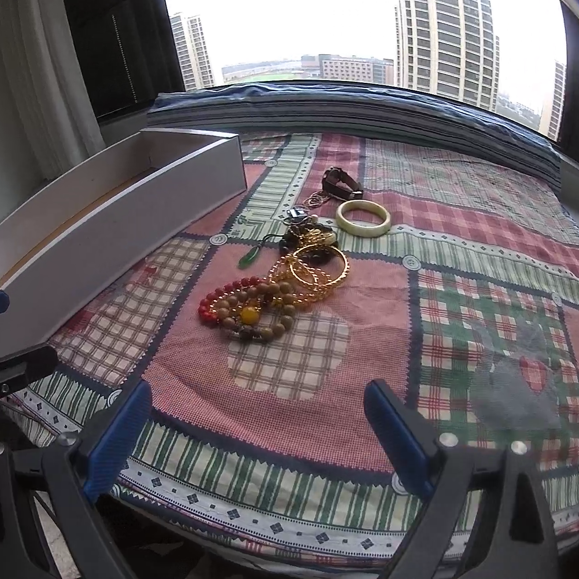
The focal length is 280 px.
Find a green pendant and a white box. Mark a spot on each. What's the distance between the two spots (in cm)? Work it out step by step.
Green pendant: at (249, 257), depth ≈ 33.4 cm
White box: at (82, 230), depth ≈ 27.4 cm
Offset in the image plane ≈ 19.3 cm
Depth offset = 33.4 - 27.4 = 6.0 cm
Distance = √(offset in the image plane² + depth offset²) = √(19.3² + 6.0²) = 20.2 cm
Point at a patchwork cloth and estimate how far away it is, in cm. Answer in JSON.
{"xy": [484, 307], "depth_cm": 23.9}
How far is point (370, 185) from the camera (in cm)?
41.7
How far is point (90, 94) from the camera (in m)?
0.764
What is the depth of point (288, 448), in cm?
19.1
